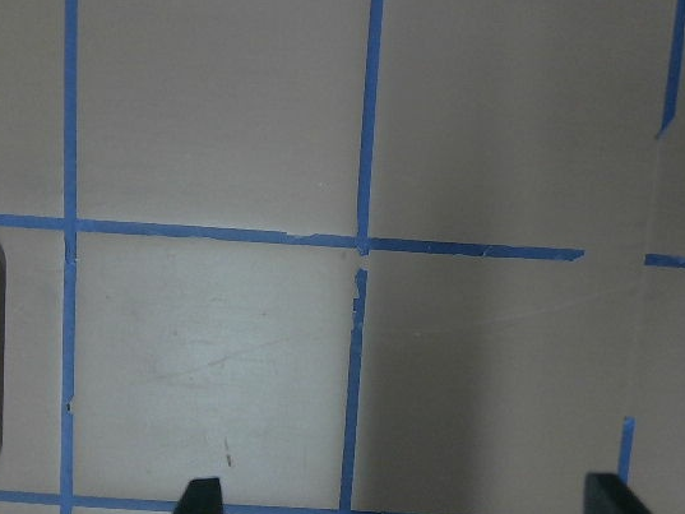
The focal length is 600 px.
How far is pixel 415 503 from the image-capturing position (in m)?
0.522

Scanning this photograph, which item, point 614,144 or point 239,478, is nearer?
point 614,144

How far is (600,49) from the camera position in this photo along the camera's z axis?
1.558 ft

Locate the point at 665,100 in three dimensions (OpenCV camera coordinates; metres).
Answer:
(0.262, -0.128, 0.479)

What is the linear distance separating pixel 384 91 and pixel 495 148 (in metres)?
0.101

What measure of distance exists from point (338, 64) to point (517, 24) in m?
0.145

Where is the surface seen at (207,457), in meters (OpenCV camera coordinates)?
(-0.118, 0.175, 0.520)

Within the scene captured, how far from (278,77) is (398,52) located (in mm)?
97

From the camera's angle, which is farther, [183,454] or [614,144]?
[183,454]

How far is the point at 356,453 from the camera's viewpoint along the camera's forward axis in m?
0.518

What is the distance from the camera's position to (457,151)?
487 mm

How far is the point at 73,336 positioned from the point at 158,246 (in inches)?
4.20

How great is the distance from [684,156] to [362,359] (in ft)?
1.034

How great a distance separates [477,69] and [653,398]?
1.049 feet

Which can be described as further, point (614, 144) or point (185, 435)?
point (185, 435)

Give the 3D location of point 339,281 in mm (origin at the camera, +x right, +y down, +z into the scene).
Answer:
(-2, 20, 501)

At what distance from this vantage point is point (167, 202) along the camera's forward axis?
1.622 feet

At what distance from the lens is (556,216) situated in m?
0.492

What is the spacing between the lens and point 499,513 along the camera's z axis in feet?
1.711

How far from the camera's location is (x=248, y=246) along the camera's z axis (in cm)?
49.8

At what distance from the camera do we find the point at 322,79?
48.1 cm
